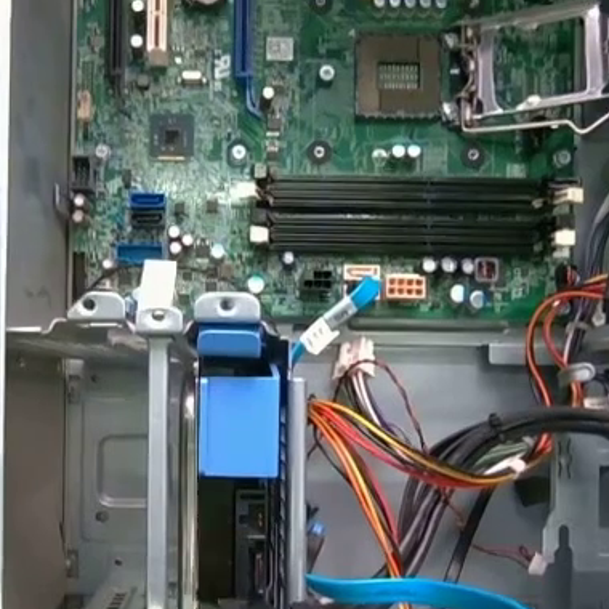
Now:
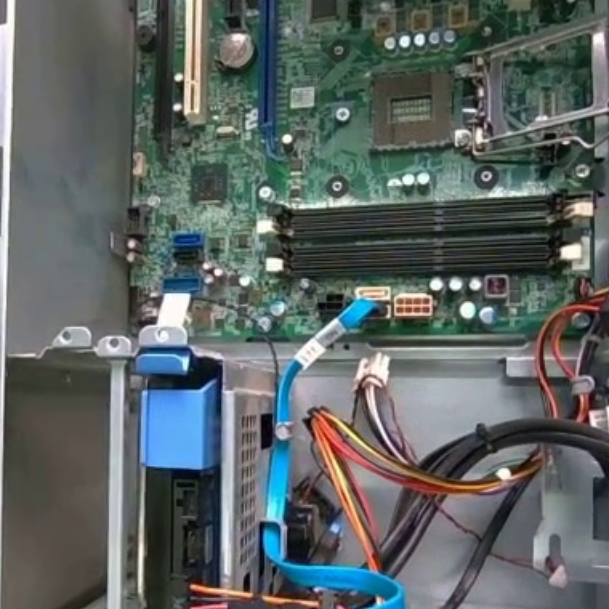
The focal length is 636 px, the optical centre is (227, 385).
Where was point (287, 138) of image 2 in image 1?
[269, 92]
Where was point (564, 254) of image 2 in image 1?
[559, 239]
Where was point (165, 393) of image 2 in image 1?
[231, 380]
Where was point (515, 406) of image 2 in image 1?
[492, 393]
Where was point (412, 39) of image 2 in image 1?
out of view
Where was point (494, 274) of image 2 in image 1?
[484, 258]
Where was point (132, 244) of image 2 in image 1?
[79, 201]
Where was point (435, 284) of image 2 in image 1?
[428, 265]
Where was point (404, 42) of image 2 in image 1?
[394, 1]
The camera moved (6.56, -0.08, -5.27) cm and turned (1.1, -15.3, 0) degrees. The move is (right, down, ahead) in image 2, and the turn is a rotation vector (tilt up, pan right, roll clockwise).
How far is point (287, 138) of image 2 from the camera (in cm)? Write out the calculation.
Same point in image 1: (269, 92)
Lens distortion: small
With the camera's turn undone = (269, 92) rotated by (-1.1, 15.3, 0) degrees = (446, 91)
Shift in x = 446 - 287 = 159 px
Pixels from centre = 446 - 227 = 219 px
Depth = (focal length × move right - pixels from centre × move ahead) / shift = (636 × 6.56 - 219 × (-5.27)) / 159 = (4172.16 - (-1154.13)) / 159 = 5326.29 / 159 = 33.5 cm
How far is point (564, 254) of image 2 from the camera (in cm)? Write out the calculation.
Same point in image 1: (559, 239)
Lens distortion: small
With the camera's turn undone = (559, 239) rotated by (-1.1, 15.3, 0) degrees = (815, 223)
Shift in x = 815 - 564 = 251 px
Pixels from centre = 815 - 227 = 588 px
Depth = (focal length × move right - pixels from centre × move ahead) / shift = (636 × 6.56 - 588 × (-5.27)) / 251 = (4172.16 - (-3098.76)) / 251 = 7270.92 / 251 = 29.0 cm
